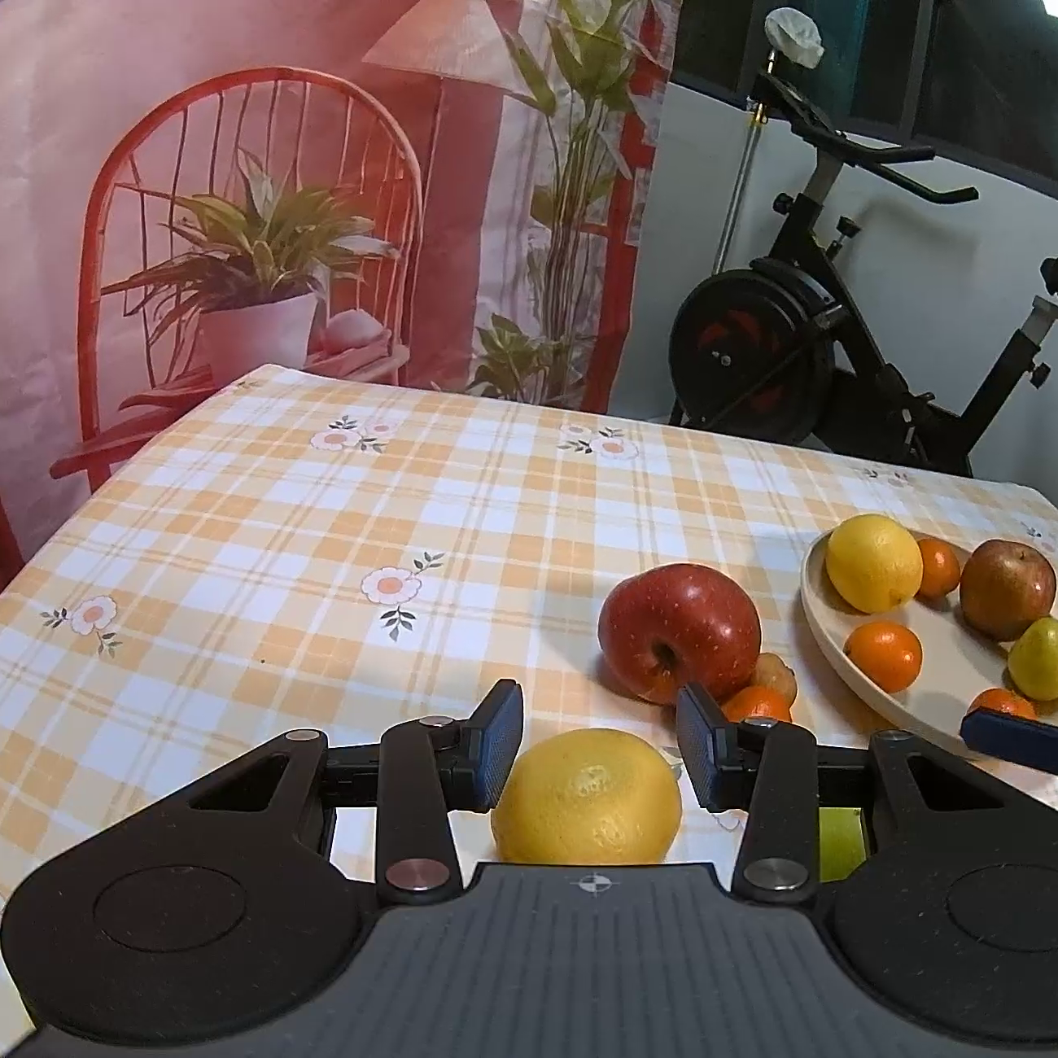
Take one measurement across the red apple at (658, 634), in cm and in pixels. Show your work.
Actual size ≈ 6.5 cm
Endpoints: (599, 639), (759, 628)
Size in the image = sqrt((759 - 599)^2 + (639 - 628)^2) = 160 px
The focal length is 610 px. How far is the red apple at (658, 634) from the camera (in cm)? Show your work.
Distance from the camera = focal length * actual size / size in the image = 610 * 6.5 / 160 = 24.8 cm
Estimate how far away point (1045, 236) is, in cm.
96.6
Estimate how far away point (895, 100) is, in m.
1.181
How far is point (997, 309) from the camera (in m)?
1.122
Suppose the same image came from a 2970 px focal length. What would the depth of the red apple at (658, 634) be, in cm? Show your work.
Distance from the camera = focal length * actual size / size in the image = 2970 * 6.5 / 160 = 120.7 cm
